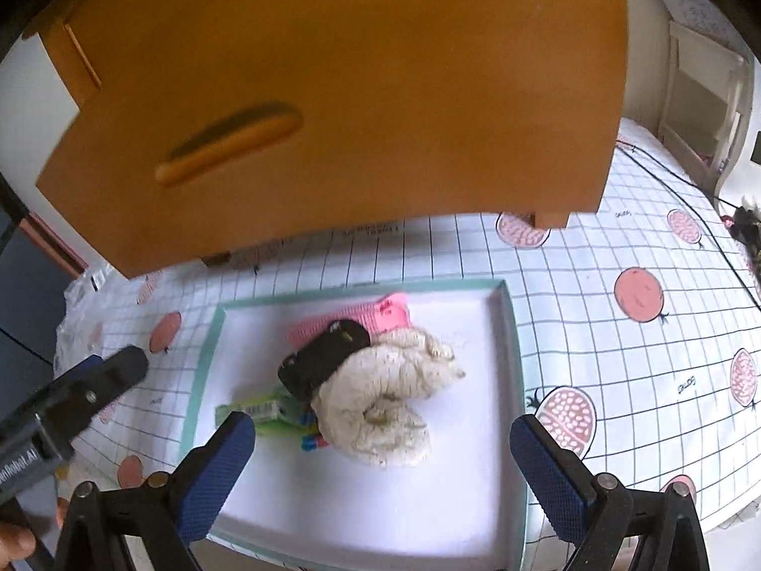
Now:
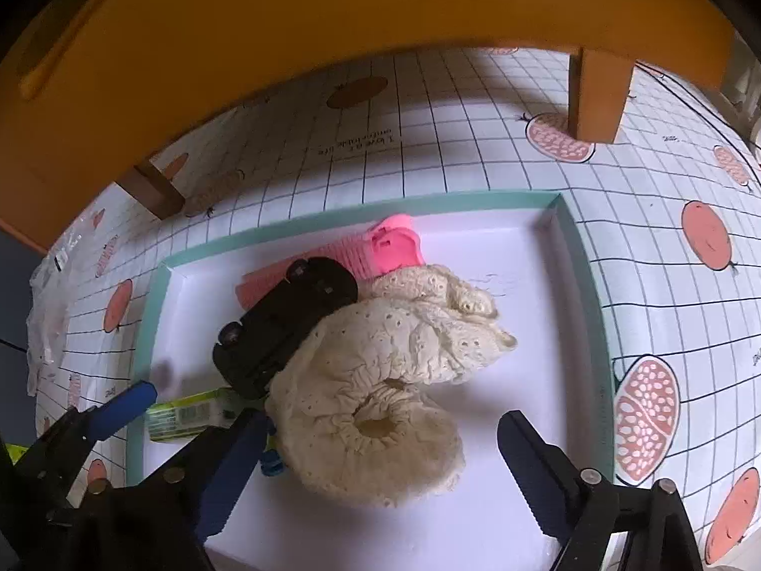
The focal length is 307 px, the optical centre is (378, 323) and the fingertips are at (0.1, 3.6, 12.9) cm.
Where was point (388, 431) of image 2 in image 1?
[384, 423]
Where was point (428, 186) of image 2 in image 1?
[420, 270]
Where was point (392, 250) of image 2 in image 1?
[392, 316]
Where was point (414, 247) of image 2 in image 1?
[406, 315]
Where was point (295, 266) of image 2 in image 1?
[330, 324]
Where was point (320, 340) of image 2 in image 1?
[346, 368]
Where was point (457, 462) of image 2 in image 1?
[426, 447]
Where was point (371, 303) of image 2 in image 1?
[378, 348]
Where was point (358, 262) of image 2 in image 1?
[370, 322]
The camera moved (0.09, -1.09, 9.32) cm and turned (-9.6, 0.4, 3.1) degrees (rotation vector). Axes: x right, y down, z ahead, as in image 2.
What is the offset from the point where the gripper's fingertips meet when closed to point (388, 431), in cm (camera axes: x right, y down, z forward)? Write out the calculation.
Match in image 1: (384, 423)
Lens distortion: small
Corrected for the turn = (384, 423) rotated by (9.6, -0.4, -3.1) degrees = (385, 368)
Parallax in y = 368 − 431 = -63 px
Pixels from centre = 368 − 323 = 45 px
Depth = (focal length × move down − pixels from centre × move ahead) ÷ parallax = (307 × (-1.09) − 45 × 9.32) ÷ (-63) = (-334.63 − 419.4) ÷ (-63) = -754.03 ÷ (-63) = 12.0 cm
Right of the camera ≈ 0.4 cm
Down from the camera ≈ 4.4 cm
From the fingertips = (right, down, depth) − fingertips = (0.4, 4.4, 12.0) − (0.1, 3.6, 12.9) = (0.3, 0.8, -0.9) cm
Between the fingers? yes
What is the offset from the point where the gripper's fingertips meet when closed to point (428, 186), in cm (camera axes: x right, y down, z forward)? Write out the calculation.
Match in image 1: (420, 270)
Lens distortion: too large to triangulate
Estimated depth ≈ 19.4 cm
Right of the camera ≈ 3.5 cm
Down from the camera ≈ -9.4 cm
From the fingertips = (right, down, depth) − fingertips = (3.5, -9.4, 19.4) − (0.1, 3.6, 12.9) = (3.4, -13.0, 6.5) cm
Between the fingers? no
